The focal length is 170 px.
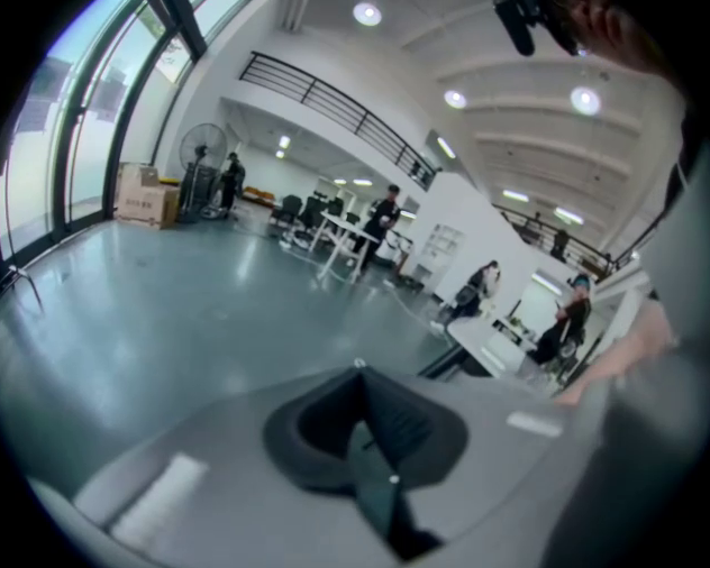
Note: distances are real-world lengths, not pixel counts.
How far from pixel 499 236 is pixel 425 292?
7.552 ft

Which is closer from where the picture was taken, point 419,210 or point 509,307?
point 509,307

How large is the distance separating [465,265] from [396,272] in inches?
73.61

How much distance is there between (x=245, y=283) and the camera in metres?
1.334

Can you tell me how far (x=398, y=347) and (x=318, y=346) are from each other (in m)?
0.808

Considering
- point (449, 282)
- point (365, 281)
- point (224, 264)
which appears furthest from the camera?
point (449, 282)

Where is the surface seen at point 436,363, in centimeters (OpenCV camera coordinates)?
(23.5, 22.9, 43.4)

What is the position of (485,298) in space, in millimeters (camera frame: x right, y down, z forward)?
(2774, 295, 3054)

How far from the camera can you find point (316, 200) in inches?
135.86

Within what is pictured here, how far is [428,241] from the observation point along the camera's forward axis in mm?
4649

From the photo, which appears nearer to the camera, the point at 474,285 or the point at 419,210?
the point at 474,285

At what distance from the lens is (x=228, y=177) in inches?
128.71

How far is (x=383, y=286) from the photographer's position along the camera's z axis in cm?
304.2

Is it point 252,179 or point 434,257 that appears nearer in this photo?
point 434,257

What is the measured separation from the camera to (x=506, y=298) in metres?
2.977

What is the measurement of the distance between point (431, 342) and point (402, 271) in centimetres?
312.1

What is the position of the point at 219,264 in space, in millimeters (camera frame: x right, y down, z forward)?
(-1301, -191, 1371)

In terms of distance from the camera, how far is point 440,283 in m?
4.310

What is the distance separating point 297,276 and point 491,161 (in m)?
8.649

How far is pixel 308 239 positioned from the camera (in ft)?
10.909

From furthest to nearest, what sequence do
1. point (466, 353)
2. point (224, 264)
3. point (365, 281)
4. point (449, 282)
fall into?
point (449, 282), point (365, 281), point (224, 264), point (466, 353)

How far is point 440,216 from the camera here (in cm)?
440.7

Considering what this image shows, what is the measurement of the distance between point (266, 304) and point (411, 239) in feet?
16.253
